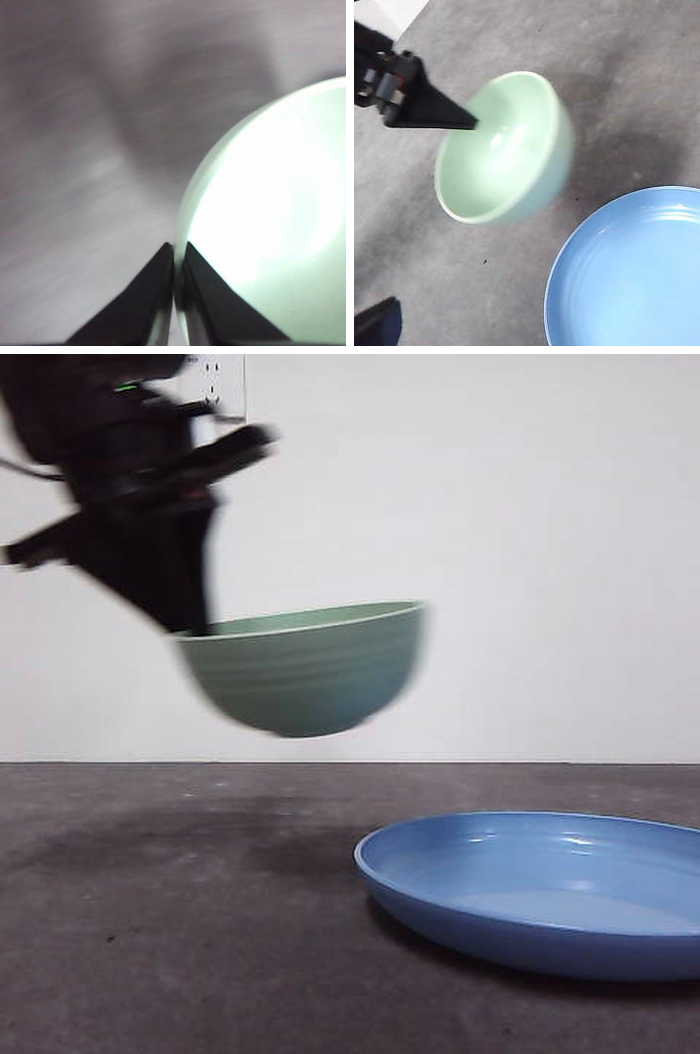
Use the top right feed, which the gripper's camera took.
Width-wise, the bowl located at (501, 148) comes in at 5.3 inches.
The bowl located at (501, 148) appears at a camera distance of 17.0 inches.
